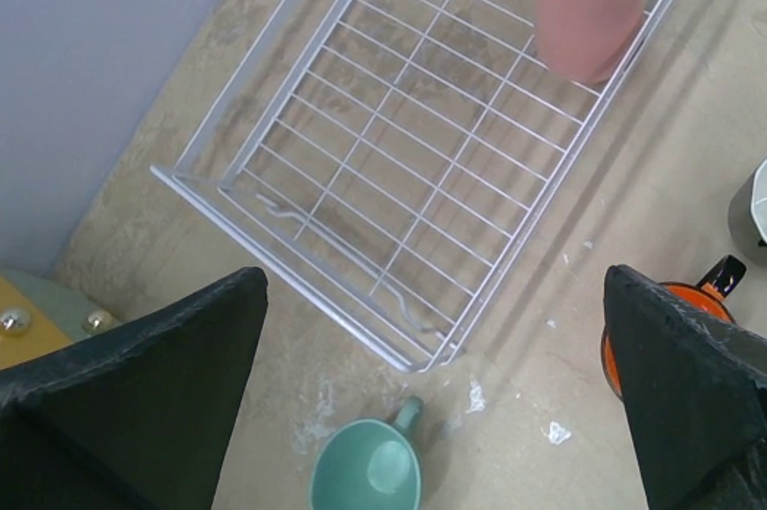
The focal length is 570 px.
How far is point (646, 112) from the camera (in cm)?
48.4
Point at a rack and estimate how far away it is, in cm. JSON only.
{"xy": [387, 163], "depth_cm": 53.0}
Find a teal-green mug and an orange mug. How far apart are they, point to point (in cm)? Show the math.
Teal-green mug: at (367, 475), depth: about 47.1 cm
Orange mug: at (710, 295), depth: about 36.8 cm
Gap across the image: about 29.5 cm
Depth gap = 47.1 - 36.8 = 10.3 cm
Straight-line distance = sqrt(gap across the image^2 + depth gap^2) = sqrt(29.5^2 + 10.3^2) = 31.2 cm
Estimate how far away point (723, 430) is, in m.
0.082
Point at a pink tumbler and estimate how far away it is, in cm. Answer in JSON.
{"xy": [590, 2], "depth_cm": 35.4}
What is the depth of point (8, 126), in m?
0.500
